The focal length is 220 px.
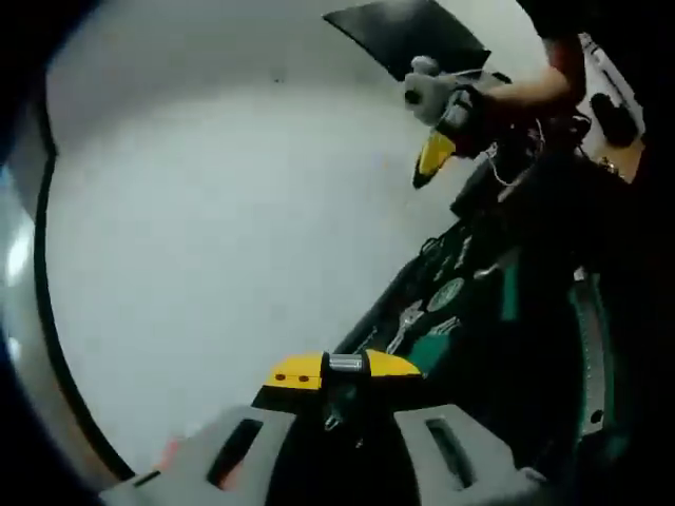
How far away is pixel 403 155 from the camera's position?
4.410 ft

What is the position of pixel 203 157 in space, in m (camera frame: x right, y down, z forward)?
(-0.551, -0.376, 0.706)

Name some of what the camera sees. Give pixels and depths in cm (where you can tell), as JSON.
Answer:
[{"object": "dark monitor", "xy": [405, 26]}, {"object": "white wall", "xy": [211, 211], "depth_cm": 62.3}, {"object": "open black toolbox", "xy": [496, 316], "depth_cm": 12.4}]

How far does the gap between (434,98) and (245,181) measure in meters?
0.70

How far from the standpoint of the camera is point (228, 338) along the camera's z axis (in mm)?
477

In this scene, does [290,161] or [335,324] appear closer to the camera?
[335,324]

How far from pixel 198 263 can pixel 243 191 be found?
306 millimetres

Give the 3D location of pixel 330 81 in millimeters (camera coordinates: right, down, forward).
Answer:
(-107, -1589, 1641)

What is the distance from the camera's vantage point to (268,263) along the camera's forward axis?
628mm

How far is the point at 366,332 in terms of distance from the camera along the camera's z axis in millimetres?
377

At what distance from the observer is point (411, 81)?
0.21m

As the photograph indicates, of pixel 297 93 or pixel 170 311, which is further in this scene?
pixel 297 93

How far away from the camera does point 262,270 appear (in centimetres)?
60.9

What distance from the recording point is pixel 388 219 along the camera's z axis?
0.95m

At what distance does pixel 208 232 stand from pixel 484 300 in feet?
2.24

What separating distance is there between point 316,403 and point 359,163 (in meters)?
1.13

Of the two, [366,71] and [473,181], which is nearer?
[473,181]

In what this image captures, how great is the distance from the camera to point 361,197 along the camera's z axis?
3.094 ft
